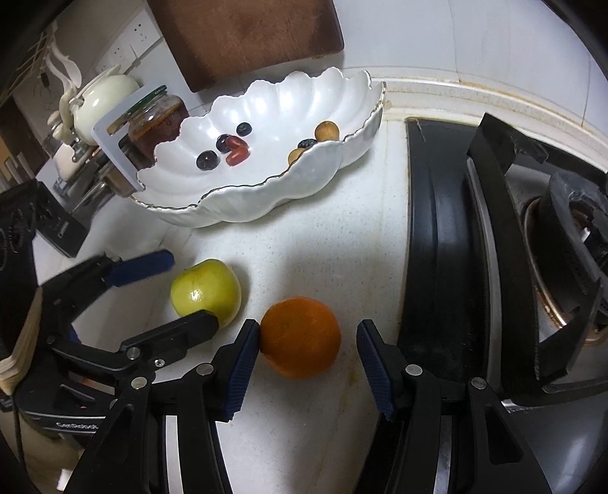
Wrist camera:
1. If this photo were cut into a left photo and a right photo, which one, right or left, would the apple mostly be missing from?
Right
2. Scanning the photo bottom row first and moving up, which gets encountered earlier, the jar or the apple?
The apple
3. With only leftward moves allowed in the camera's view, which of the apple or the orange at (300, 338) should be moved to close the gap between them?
The orange
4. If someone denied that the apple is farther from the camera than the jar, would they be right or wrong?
Right
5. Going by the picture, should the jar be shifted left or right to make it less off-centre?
Right
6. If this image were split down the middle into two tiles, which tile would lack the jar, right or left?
Right
